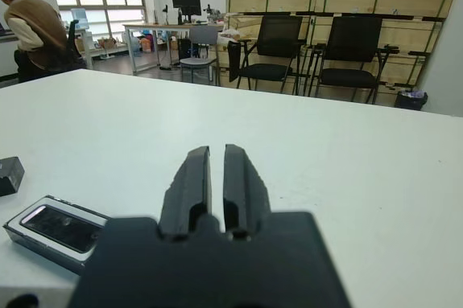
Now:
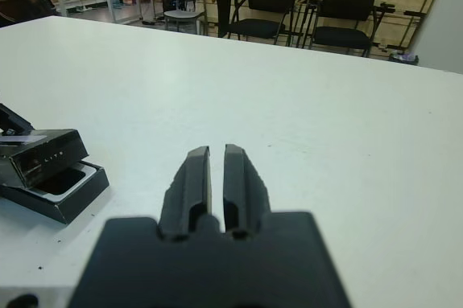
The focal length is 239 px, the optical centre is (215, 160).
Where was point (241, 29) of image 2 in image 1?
[251, 73]
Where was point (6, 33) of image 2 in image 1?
[36, 84]
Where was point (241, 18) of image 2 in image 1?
[250, 63]
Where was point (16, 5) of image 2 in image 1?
[46, 54]
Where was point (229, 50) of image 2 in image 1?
[237, 98]
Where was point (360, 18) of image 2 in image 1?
[365, 59]
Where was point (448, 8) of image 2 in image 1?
[453, 47]
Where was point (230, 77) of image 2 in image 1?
[238, 126]
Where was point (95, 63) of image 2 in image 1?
[115, 114]
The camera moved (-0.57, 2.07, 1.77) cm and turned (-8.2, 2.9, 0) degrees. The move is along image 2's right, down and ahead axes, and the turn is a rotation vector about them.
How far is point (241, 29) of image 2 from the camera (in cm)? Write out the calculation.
Match in image 1: (251, 73)
Lens distortion: small
Without the rotation = (251, 73) rotated by (8.2, -2.9, 0) degrees = (241, 33)
Parallax in y = 33 - 29 = 4 px, too small to triangulate
Estimated depth: about 213.7 cm
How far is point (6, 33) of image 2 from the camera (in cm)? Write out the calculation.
Match in image 1: (36, 84)
Lens distortion: too large to triangulate
Estimated depth: about 69.7 cm
